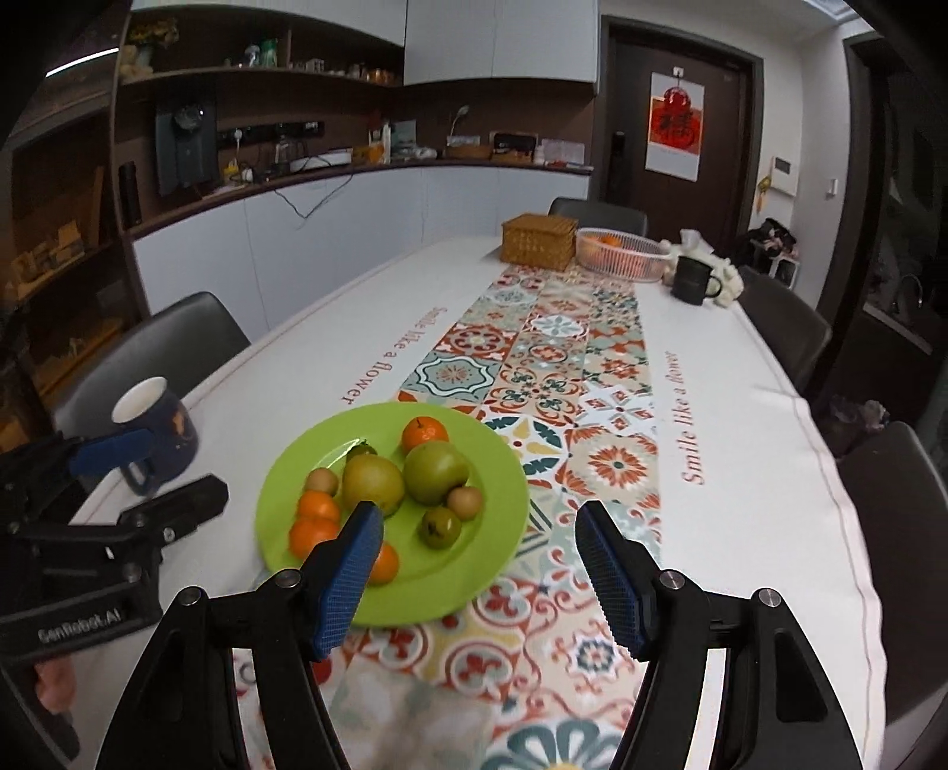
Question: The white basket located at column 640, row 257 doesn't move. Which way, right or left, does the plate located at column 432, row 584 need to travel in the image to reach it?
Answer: right

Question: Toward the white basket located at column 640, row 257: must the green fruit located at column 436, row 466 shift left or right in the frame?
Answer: right

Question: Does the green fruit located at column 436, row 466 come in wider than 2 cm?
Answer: Yes

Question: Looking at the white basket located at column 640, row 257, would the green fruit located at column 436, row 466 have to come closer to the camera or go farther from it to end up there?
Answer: farther

